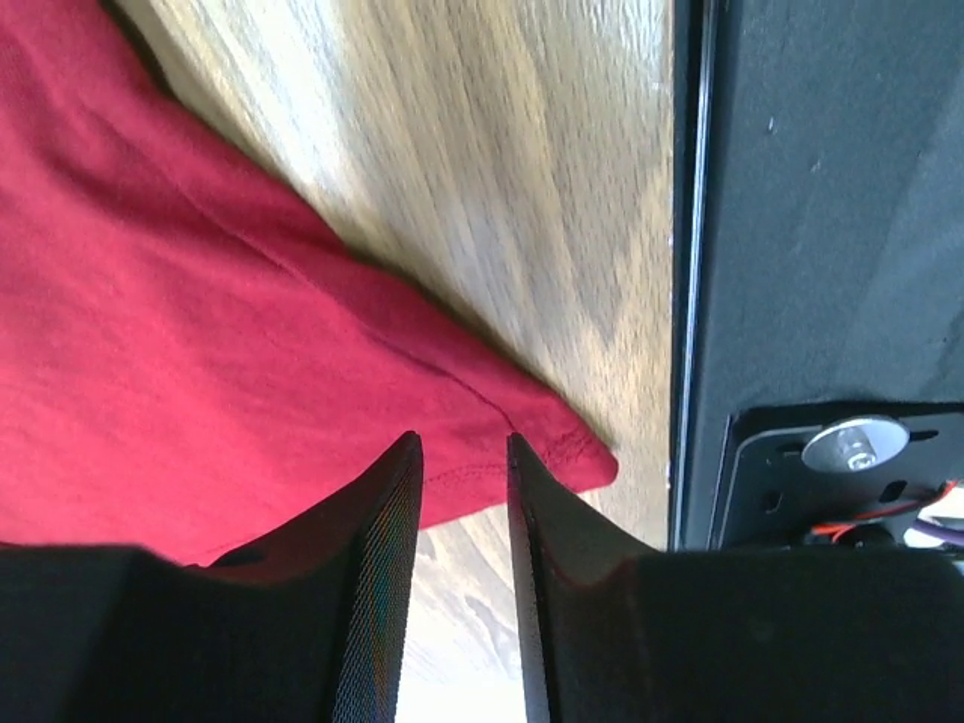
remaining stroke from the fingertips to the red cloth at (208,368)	0.02 m
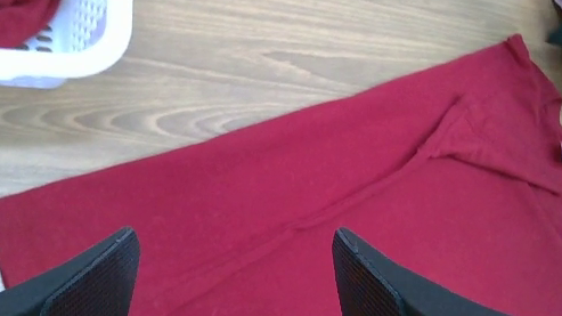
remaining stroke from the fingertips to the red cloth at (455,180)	0.22 m
